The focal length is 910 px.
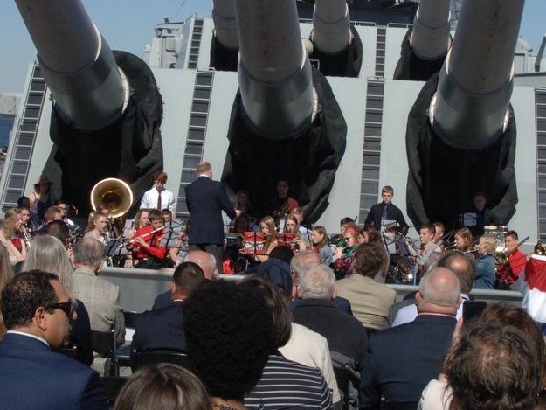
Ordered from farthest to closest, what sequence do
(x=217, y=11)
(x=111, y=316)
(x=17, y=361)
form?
(x=217, y=11) > (x=111, y=316) > (x=17, y=361)

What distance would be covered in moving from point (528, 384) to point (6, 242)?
6163 millimetres

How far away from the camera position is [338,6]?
12.5m

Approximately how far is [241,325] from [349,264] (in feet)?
18.2

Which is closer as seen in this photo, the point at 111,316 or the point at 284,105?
the point at 111,316

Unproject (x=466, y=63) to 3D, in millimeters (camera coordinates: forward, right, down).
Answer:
(8109, 1711, -1254)

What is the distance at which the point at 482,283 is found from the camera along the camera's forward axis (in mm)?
7466

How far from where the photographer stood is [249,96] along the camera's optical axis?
8.78 metres

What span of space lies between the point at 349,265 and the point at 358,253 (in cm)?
263

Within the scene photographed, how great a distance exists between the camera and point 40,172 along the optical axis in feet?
34.3

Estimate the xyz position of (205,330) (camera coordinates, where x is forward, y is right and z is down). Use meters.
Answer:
(2.61, -0.19, 0.36)

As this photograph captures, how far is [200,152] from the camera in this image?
10406mm

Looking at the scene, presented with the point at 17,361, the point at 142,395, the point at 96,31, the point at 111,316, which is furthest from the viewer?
the point at 96,31

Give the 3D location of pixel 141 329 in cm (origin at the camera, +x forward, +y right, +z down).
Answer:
(411, -59, 56)

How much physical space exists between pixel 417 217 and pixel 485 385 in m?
7.71

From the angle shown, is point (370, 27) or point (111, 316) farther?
point (370, 27)

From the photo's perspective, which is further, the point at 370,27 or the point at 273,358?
the point at 370,27

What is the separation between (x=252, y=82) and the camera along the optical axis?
27.8ft

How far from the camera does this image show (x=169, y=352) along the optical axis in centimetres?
390

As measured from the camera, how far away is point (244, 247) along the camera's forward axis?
349 inches

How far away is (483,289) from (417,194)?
11.7 feet

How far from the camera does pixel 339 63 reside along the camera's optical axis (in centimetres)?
1398

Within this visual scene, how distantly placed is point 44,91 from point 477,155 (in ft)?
16.8
